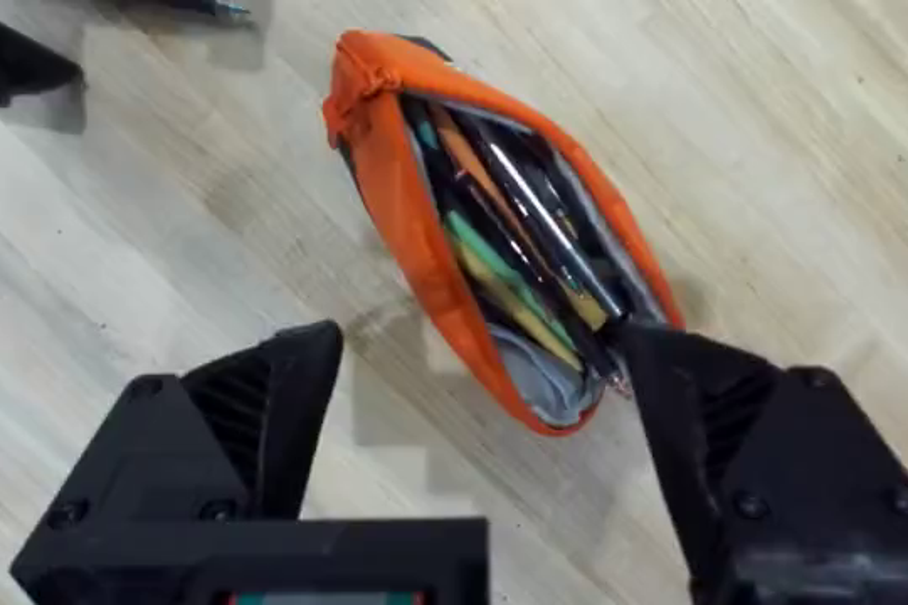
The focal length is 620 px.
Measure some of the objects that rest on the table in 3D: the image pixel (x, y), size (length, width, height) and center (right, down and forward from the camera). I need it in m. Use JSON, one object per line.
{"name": "orange pencil case", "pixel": [364, 115], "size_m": [0.209, 0.101, 0.097], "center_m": [0.016, -0.044, 0.312]}

